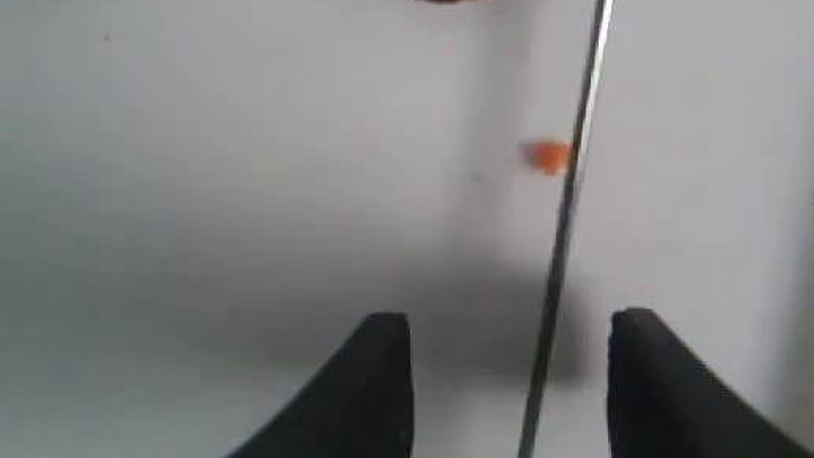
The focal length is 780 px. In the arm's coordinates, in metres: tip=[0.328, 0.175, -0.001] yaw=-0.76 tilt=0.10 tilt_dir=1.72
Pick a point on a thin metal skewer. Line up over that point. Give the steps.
Thin metal skewer: pixel (534, 396)
Going straight down, the gripper lands at: (516, 336)
Offset right in the picture: about 0.003 m
Offset up in the picture: about -0.011 m
Picture right, in the arm's axes = (cos(yaw), sin(yaw)) = (cos(-0.76), sin(-0.76)) = (0.725, -0.689)
Picture up, in the arm's axes = (-sin(yaw), cos(yaw)) = (0.689, 0.725)
Move = offset right * picture right + offset up * picture up = 0.003 * (0.725, -0.689) + (-0.011) * (0.689, 0.725) = (-0.005, -0.010) m
Goal = tip + move = (0.328, 0.175) + (-0.005, -0.010) = (0.323, 0.165) m
Distance to move = sqrt((-0.005)^2 + (-0.010)^2) = 0.011 m
Lined up before moving (within 0.02 m)? 0.011 < 0.02, so yes
